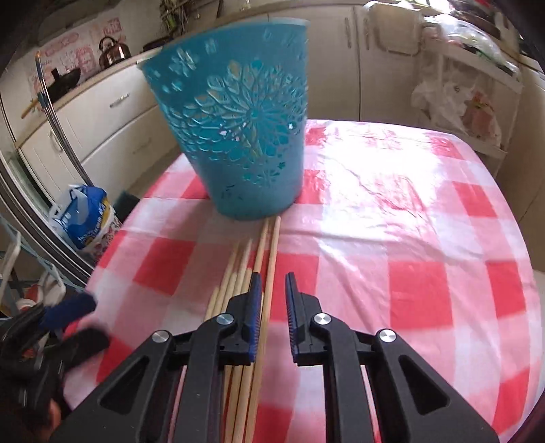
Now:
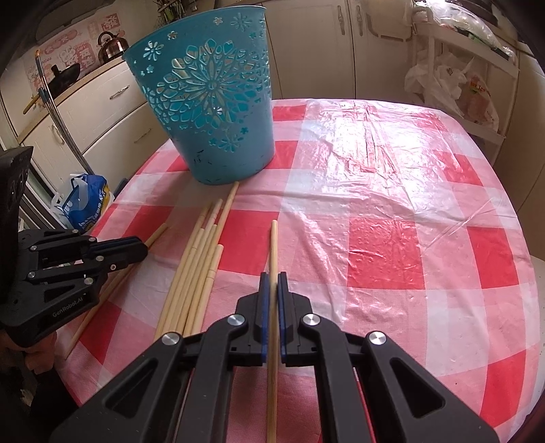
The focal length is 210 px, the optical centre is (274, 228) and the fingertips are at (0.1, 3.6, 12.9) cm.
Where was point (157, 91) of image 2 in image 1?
[185, 113]
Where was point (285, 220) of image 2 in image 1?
[326, 265]
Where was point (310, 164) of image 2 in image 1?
[342, 199]
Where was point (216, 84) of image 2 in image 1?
[259, 113]
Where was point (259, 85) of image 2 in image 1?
[300, 115]
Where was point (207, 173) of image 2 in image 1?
[235, 208]
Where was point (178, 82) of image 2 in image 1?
[214, 106]
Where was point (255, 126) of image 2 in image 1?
[291, 159]
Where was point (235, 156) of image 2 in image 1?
[268, 192]
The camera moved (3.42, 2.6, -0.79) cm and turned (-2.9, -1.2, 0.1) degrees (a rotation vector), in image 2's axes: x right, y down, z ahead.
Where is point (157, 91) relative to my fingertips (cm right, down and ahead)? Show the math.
Same point in image 1: (185, 113)
Lens distortion: too large to triangulate
Depth ≈ 11.6 cm
Right of the camera ≈ -8.8 cm
Down from the camera ≈ -10.4 cm
Offset = (right, down, depth) - fingertips = (-8.8, -10.4, 11.6) - (0.1, 3.6, 12.9) = (-8.9, -14.0, -1.3) cm
Between the fingers? no
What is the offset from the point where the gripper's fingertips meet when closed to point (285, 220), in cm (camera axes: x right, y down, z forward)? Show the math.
Same point in image 1: (326, 265)
Lens distortion: small
Corrected for the turn = (326, 265) rotated by (2.9, 1.2, -0.1) degrees = (330, 254)
Shift in x = 330 - 285 = 45 px
Pixels from centre = 330 - 274 = 56 px
Depth = (focal length * move right - pixels from centre * move ahead) / shift = (210 * 3.42 - 56 * (-0.79)) / 45 = (718.2 - (-44.24)) / 45 = 762.44 / 45 = 16.9 cm
Right of the camera = (x - centre x) * depth / focal length = (285 - 274) * 16.9 / 210 = 0.9 cm
Down from the camera = (y - centre y) * depth / focal length = (220 - 228) * 16.9 / 210 = -0.6 cm
Offset = (right, down, depth) - fingertips = (0.9, -0.6, 16.9) - (0.1, 3.6, 12.9) = (0.8, -4.2, 4.0) cm
Between the fingers? no
